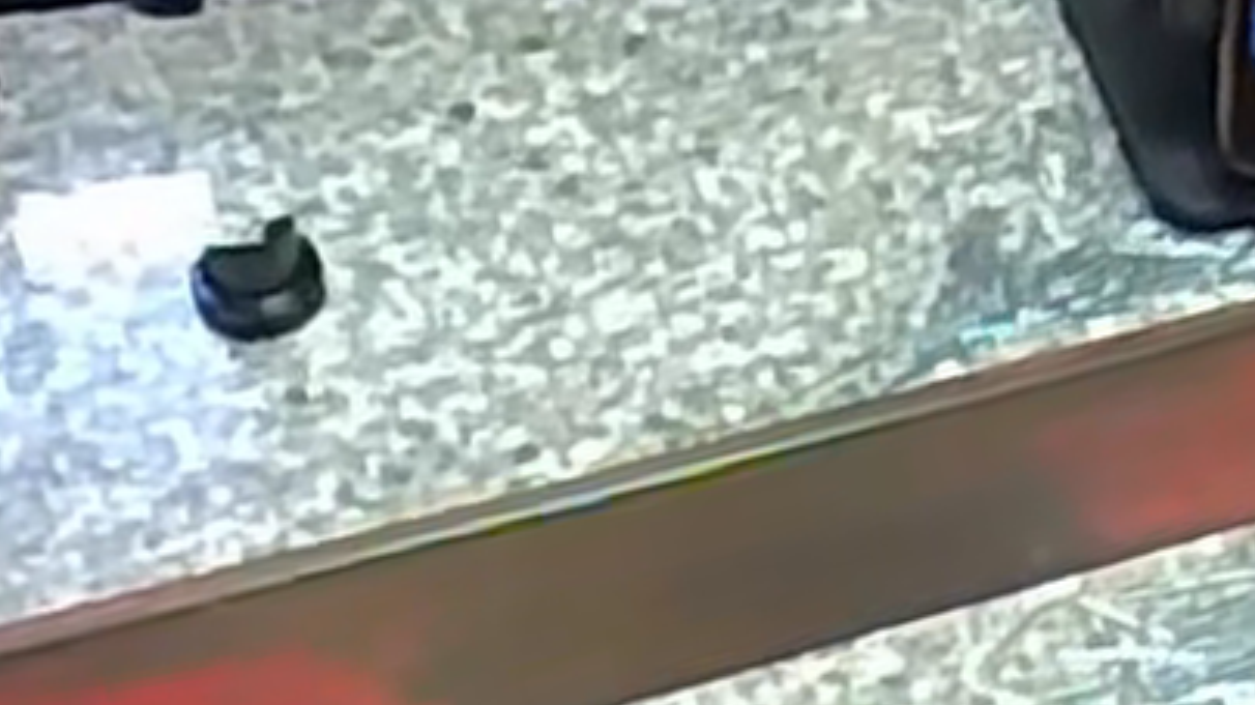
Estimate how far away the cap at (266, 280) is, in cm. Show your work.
Edges: (197, 312), (321, 259)
Real span ≈ 2.5 cm
Span in pixels = √((321 − 197)² + (312 − 259)²) = 135 px
Focal length ≈ 2460 px
Depth = focal length × real span / span in pixels = 2460 × 2.5 / 135 = 45.6 cm
